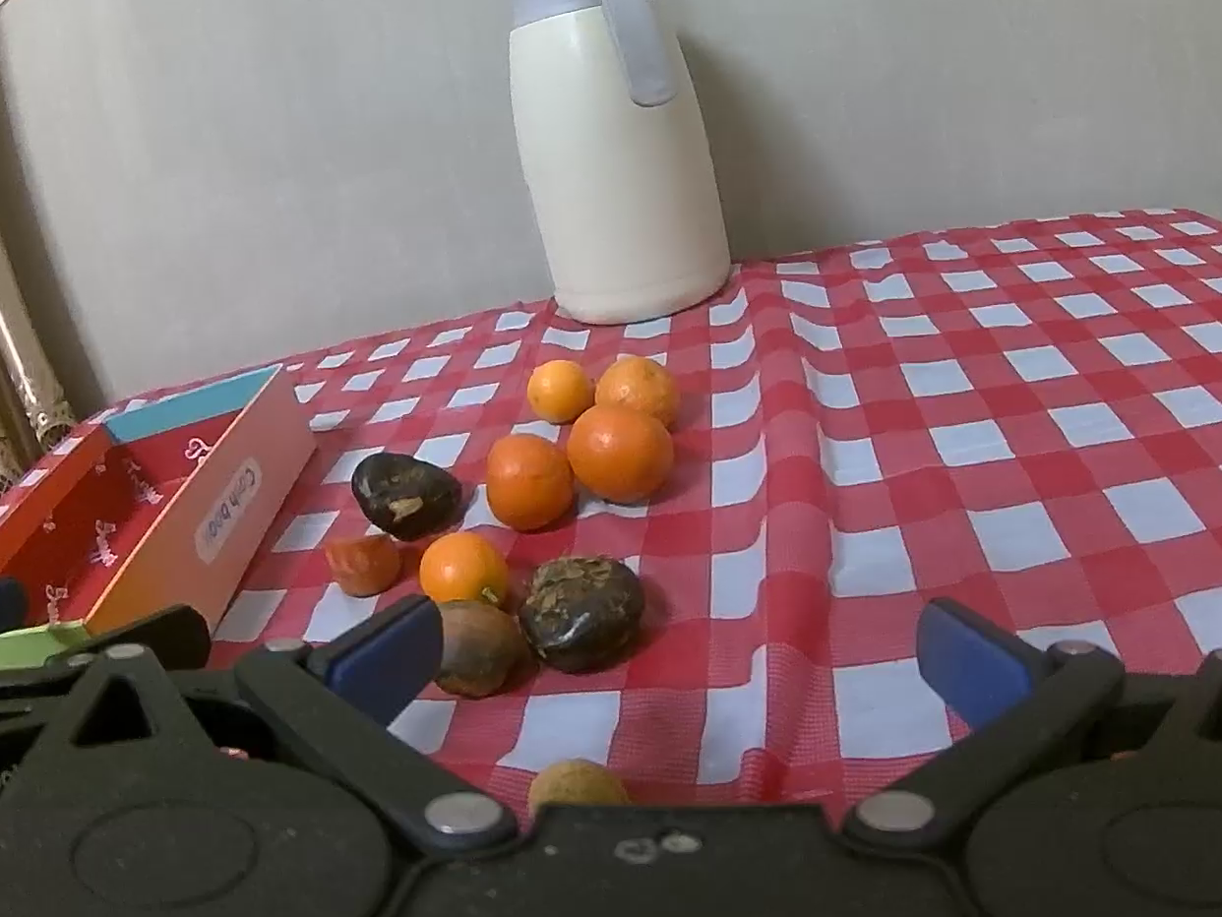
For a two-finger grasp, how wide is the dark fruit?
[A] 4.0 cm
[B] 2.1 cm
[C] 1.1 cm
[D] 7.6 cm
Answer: [A] 4.0 cm
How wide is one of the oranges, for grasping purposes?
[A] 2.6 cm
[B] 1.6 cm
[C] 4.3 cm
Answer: [C] 4.3 cm
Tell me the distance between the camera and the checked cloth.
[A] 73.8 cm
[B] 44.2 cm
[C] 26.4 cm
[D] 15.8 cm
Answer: [C] 26.4 cm
